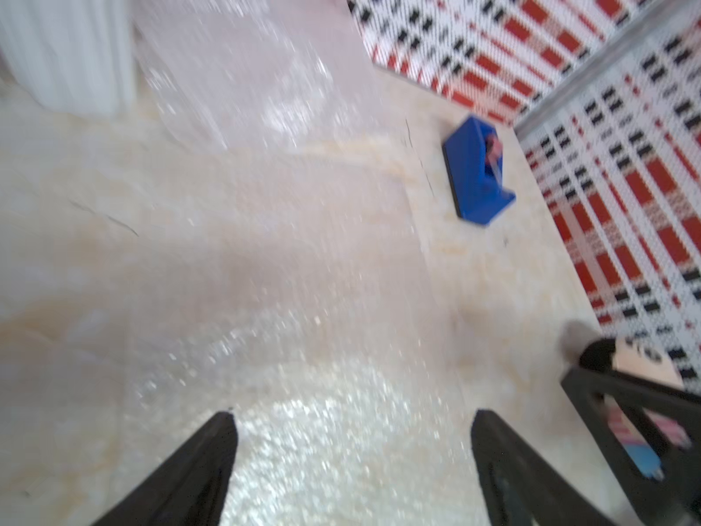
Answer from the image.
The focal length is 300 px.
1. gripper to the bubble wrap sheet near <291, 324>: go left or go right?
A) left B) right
A
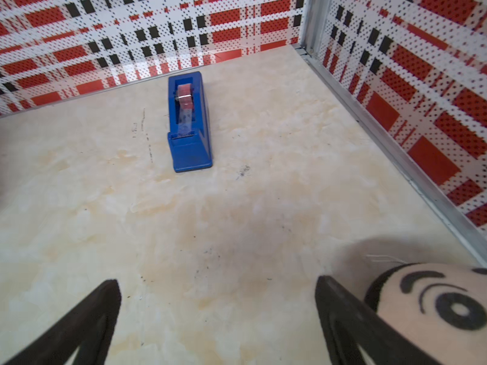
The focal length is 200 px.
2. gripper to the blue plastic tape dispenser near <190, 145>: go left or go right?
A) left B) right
A
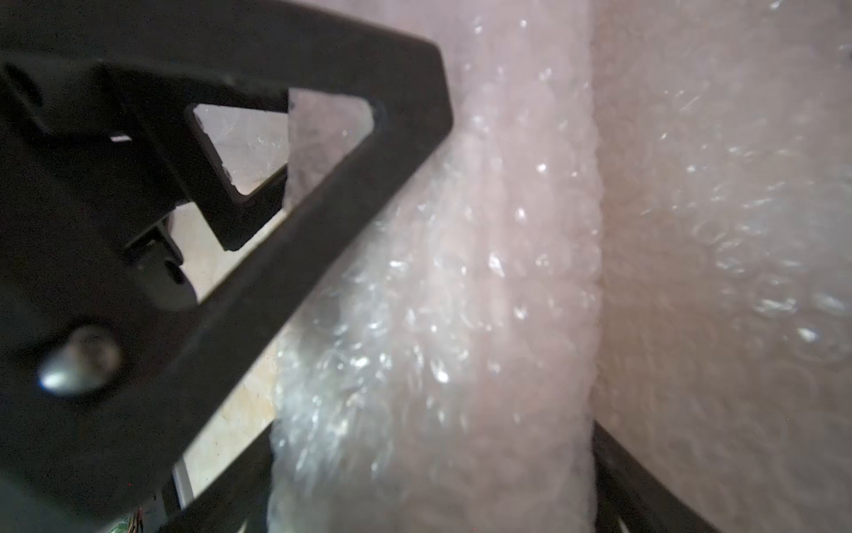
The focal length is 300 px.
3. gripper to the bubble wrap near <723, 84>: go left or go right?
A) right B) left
A
